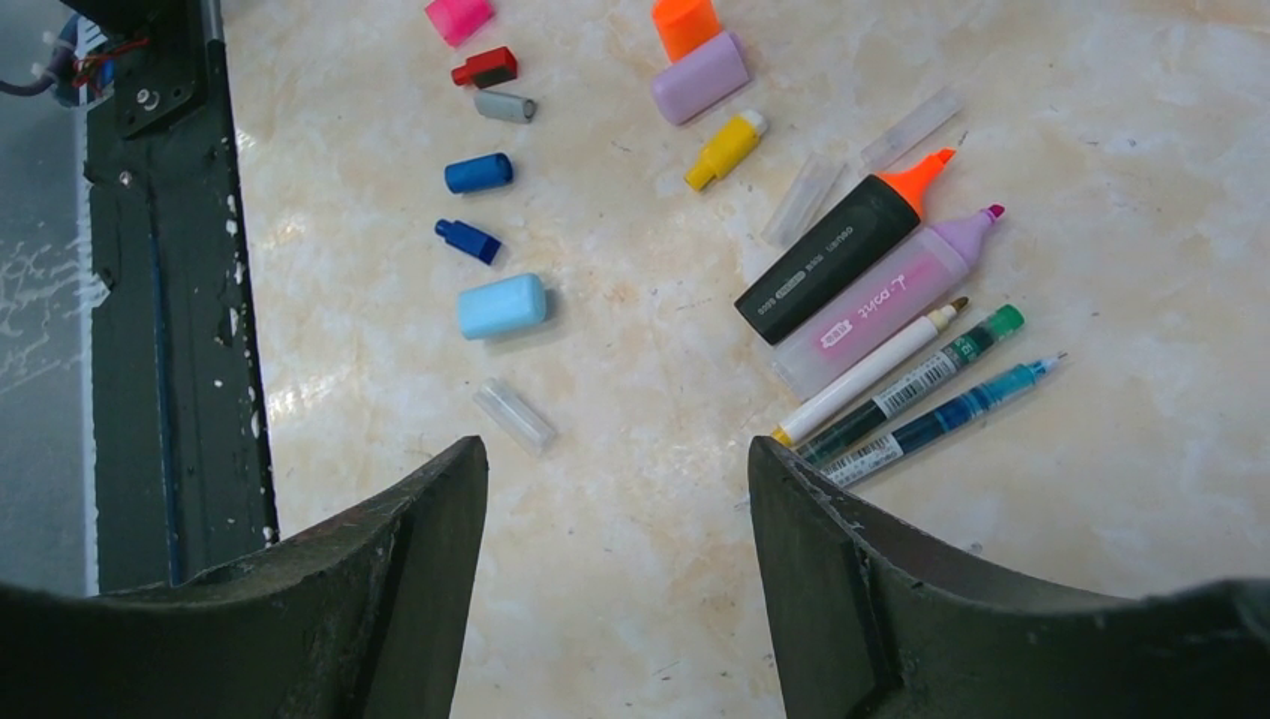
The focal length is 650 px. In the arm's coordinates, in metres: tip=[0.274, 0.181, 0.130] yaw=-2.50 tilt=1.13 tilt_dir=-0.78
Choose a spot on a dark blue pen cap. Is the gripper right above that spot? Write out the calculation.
Dark blue pen cap: pixel (482, 173)
Where the gripper would land: (713, 483)
Gap right in the picture ~ -0.106 m
Gap up in the picture ~ 0.149 m
Picture right, in the arm's axes = (cos(yaw), sin(yaw)) = (cos(-2.50), sin(-2.50)) = (-0.801, -0.598)
Picture up, in the arm's axes = (-sin(yaw), cos(yaw)) = (0.598, -0.801)
Move = gap right * picture right + gap up * picture up = -0.106 * (-0.801, -0.598) + 0.149 * (0.598, -0.801) = (0.174, -0.056) m
Target = tip + move = (0.274, 0.181) + (0.174, -0.056) = (0.448, 0.125) m
Length of the move = sqrt(0.174**2 + (-0.056)**2) = 0.183 m
Lined up (within 0.02 m)? 0.183 >= 0.02, so no
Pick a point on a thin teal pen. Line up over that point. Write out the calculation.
Thin teal pen: pixel (1016, 381)
Where the gripper would land: (713, 483)
Gap right in the picture ~ 0.110 m
Gap up in the picture ~ 0.032 m
Picture right, in the arm's axes = (cos(yaw), sin(yaw)) = (cos(-2.50), sin(-2.50)) = (-0.801, -0.598)
Picture up, in the arm's axes = (-sin(yaw), cos(yaw)) = (0.598, -0.801)
Move = gap right * picture right + gap up * picture up = 0.110 * (-0.801, -0.598) + 0.032 * (0.598, -0.801) = (-0.069, -0.091) m
Target = tip + move = (0.274, 0.181) + (-0.069, -0.091) = (0.205, 0.090) m
Length of the move = sqrt((-0.069)**2 + (-0.091)**2) = 0.114 m
Lined up to begin with (within 0.02 m)? 0.114 >= 0.02, so no
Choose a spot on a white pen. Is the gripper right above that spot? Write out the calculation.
White pen: pixel (818, 411)
Where the gripper would land: (713, 483)
Gap right in the picture ~ 0.043 m
Gap up in the picture ~ 0.025 m
Picture right, in the arm's axes = (cos(yaw), sin(yaw)) = (cos(-2.50), sin(-2.50)) = (-0.801, -0.598)
Picture up, in the arm's axes = (-sin(yaw), cos(yaw)) = (0.598, -0.801)
Move = gap right * picture right + gap up * picture up = 0.043 * (-0.801, -0.598) + 0.025 * (0.598, -0.801) = (-0.019, -0.046) m
Target = tip + move = (0.274, 0.181) + (-0.019, -0.046) = (0.255, 0.135) m
Length of the move = sqrt((-0.019)**2 + (-0.046)**2) = 0.050 m
Lined up (within 0.02 m)? 0.050 >= 0.02, so no
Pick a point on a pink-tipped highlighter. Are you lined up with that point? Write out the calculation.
Pink-tipped highlighter: pixel (914, 276)
Where the gripper would land: (713, 483)
Gap right in the picture ~ 0.080 m
Gap up in the picture ~ 0.072 m
Picture right, in the arm's axes = (cos(yaw), sin(yaw)) = (cos(-2.50), sin(-2.50)) = (-0.801, -0.598)
Picture up, in the arm's axes = (-sin(yaw), cos(yaw)) = (0.598, -0.801)
Move = gap right * picture right + gap up * picture up = 0.080 * (-0.801, -0.598) + 0.072 * (0.598, -0.801) = (-0.021, -0.106) m
Target = tip + move = (0.274, 0.181) + (-0.021, -0.106) = (0.253, 0.075) m
Length of the move = sqrt((-0.021)**2 + (-0.106)**2) = 0.108 m
Lined up (within 0.02 m)? 0.108 >= 0.02, so no
